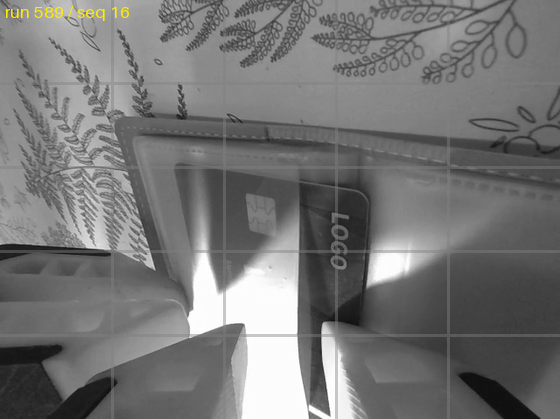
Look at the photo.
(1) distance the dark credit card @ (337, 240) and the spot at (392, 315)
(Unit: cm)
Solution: 2cm.
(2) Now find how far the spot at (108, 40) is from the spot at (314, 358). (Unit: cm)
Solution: 12cm.
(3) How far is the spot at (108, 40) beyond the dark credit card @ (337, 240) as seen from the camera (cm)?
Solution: 3cm.
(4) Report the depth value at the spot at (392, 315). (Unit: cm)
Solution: 8cm.
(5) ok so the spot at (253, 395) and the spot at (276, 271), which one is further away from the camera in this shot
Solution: The spot at (253, 395).
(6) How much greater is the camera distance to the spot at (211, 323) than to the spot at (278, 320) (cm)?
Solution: 2cm.
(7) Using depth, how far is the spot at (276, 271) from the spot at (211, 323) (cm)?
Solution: 5cm.
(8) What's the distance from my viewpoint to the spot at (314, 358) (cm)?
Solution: 10cm.
